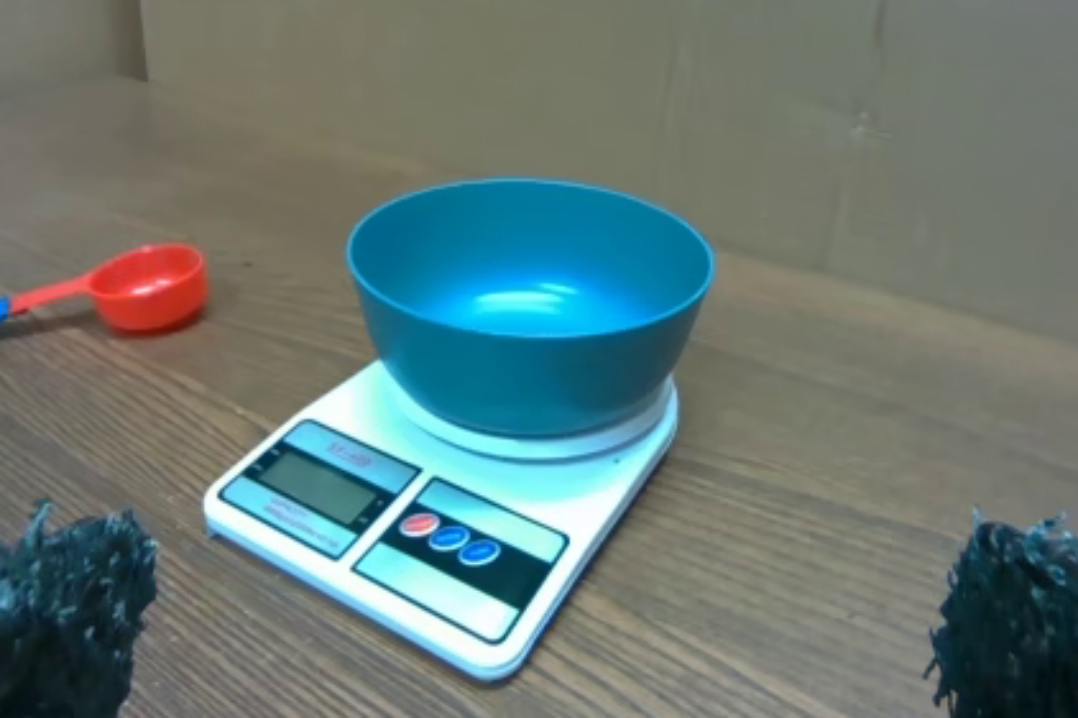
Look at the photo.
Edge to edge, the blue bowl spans 136 millimetres.
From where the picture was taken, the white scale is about 333 millimetres away.
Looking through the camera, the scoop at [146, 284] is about 502 millimetres away.
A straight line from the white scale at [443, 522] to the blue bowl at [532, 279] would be 163 millimetres long.
